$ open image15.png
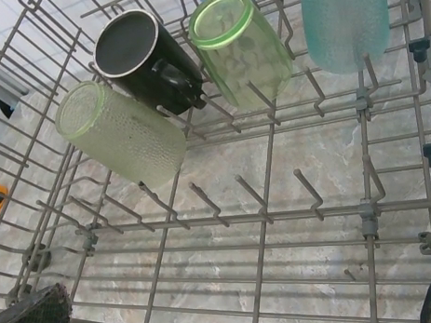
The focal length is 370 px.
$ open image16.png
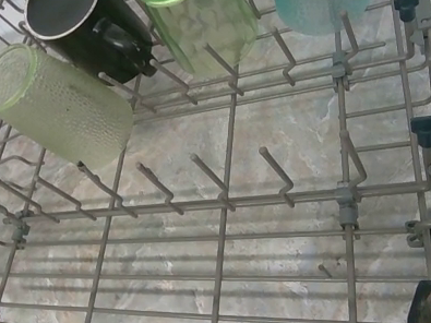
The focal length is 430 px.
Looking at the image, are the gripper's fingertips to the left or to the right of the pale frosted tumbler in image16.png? right
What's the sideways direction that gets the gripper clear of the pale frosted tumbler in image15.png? right
